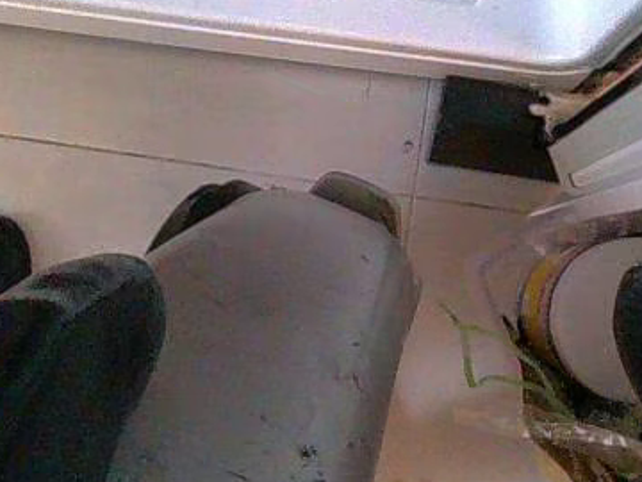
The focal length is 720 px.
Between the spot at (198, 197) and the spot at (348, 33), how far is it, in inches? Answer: The distance is about 9.8 inches.
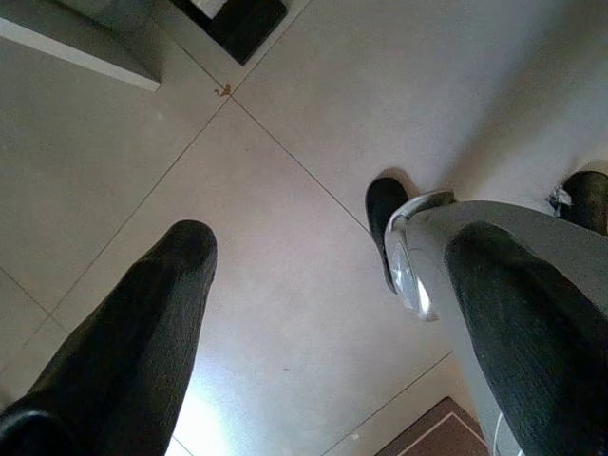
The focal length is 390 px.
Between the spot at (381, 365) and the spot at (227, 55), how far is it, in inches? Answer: The distance is about 22.7 inches.
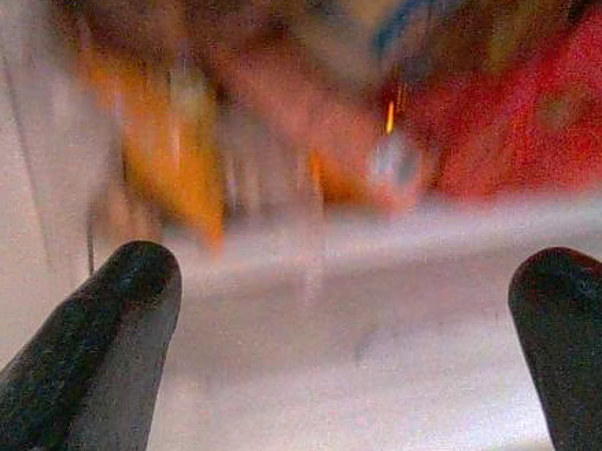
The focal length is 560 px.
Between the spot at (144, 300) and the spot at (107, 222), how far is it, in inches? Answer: The distance is about 9.0 inches.
